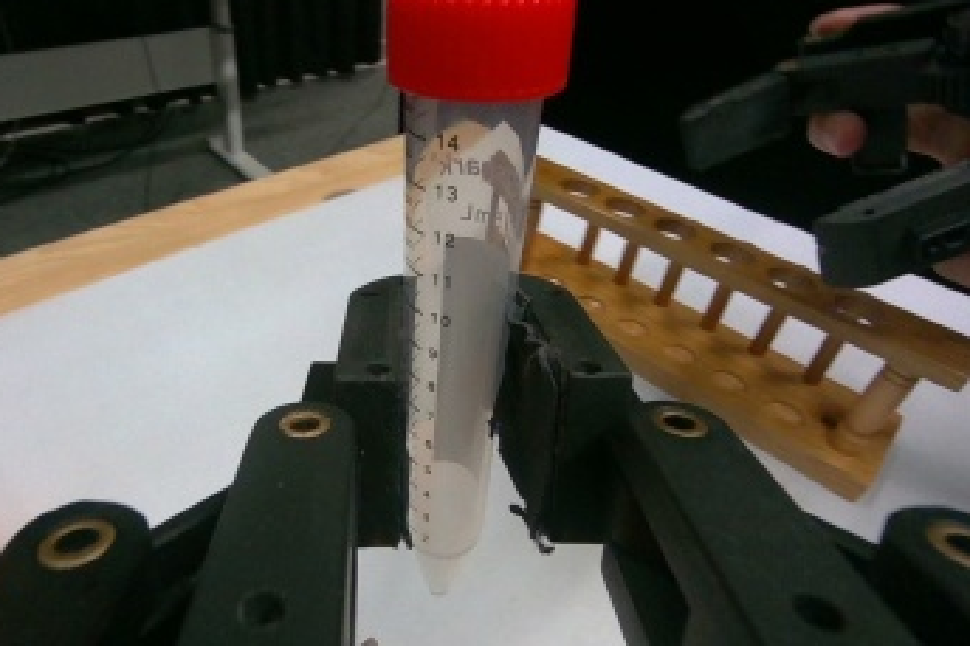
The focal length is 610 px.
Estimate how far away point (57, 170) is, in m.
1.790
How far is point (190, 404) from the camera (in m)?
0.318
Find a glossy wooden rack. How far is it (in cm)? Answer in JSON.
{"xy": [821, 424], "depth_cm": 31.6}
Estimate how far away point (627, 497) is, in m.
0.074
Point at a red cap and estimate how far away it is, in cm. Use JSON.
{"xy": [477, 29], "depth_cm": 6.6}
